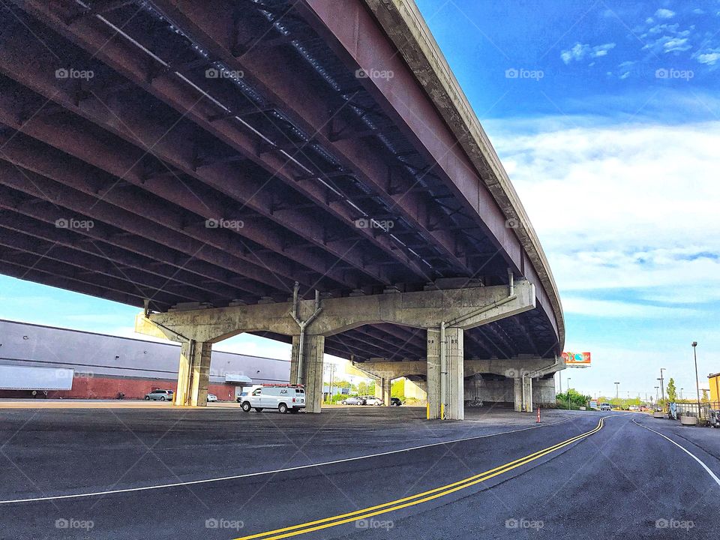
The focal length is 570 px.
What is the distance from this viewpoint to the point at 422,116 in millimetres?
15570

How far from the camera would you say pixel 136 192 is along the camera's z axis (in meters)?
22.9

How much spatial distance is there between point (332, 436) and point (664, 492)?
12.5 meters

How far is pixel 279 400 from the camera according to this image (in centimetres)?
3984

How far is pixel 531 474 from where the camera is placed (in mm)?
13203

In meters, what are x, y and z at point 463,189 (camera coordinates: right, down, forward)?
(3.58, -2.80, 19.70)

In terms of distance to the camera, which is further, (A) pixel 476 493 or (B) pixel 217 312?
(B) pixel 217 312

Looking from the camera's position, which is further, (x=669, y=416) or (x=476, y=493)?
(x=669, y=416)

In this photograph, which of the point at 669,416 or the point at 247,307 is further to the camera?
the point at 669,416

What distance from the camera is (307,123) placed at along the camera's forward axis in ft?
48.4

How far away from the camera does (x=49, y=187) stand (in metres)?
21.1

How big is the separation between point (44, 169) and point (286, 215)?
913 cm

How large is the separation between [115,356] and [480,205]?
5396cm

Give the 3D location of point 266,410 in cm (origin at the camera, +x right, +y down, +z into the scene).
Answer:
(-713, 1074, 4331)

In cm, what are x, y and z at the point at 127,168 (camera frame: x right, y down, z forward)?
(-788, -344, 1919)

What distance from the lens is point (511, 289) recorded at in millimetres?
33406

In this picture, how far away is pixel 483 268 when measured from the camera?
33.2m

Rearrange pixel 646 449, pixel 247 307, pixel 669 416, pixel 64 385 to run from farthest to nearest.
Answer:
1. pixel 669 416
2. pixel 64 385
3. pixel 247 307
4. pixel 646 449

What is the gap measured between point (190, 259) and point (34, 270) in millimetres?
11807

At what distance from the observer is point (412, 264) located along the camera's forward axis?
31531mm

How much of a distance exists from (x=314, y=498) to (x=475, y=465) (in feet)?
20.5

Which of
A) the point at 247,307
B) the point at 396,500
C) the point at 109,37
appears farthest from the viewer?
the point at 247,307

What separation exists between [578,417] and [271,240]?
138 feet
